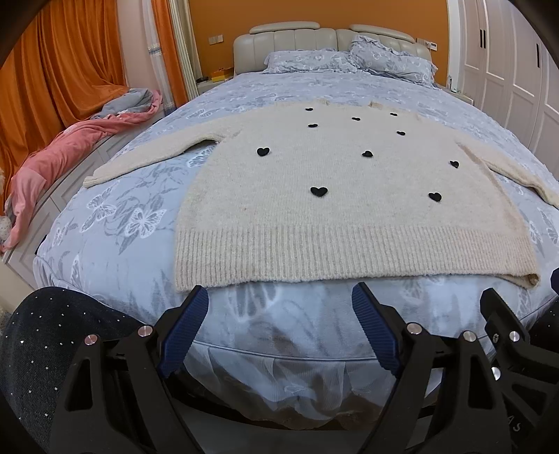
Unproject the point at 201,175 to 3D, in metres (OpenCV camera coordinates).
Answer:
(-0.123, -0.083, 0.319)

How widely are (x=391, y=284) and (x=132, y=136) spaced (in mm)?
1875

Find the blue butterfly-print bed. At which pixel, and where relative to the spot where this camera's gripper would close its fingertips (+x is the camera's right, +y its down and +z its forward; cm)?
(115, 224), offset (-25.4, -4.1, 13.4)

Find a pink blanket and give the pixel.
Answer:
[70, 147]

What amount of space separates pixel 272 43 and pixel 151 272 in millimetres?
2051

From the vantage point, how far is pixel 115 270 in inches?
8.08

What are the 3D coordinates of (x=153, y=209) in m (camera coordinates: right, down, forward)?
(-0.183, -0.027, 0.274)

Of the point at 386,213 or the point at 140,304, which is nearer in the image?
the point at 140,304

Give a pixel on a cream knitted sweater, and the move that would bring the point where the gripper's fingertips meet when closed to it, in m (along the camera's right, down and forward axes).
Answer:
(335,210), offset (0.064, -0.055, 0.105)

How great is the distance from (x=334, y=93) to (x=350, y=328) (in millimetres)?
787

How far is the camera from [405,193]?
0.246 meters

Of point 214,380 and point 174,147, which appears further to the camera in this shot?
point 174,147

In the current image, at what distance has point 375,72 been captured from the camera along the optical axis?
119.4 centimetres

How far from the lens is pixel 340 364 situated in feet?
0.456

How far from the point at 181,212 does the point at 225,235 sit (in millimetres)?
84

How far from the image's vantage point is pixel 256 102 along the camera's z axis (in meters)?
0.620

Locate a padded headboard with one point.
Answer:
[287, 35]

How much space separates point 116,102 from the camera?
1148 mm

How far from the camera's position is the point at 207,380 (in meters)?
0.160

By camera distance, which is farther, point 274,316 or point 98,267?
point 98,267

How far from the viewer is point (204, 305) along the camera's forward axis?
0.330 feet
